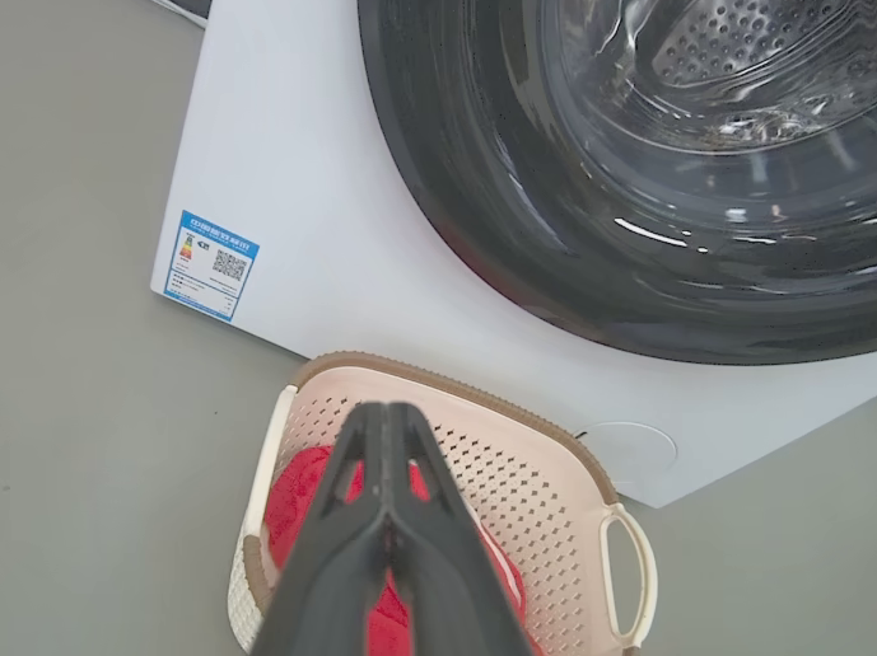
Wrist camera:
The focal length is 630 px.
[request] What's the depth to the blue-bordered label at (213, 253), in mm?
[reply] 560 mm
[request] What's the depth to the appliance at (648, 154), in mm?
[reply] 421 mm
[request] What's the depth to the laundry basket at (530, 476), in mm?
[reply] 554 mm
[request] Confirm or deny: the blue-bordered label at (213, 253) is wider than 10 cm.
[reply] no
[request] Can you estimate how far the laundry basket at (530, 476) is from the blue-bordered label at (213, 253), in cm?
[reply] 34.5 cm
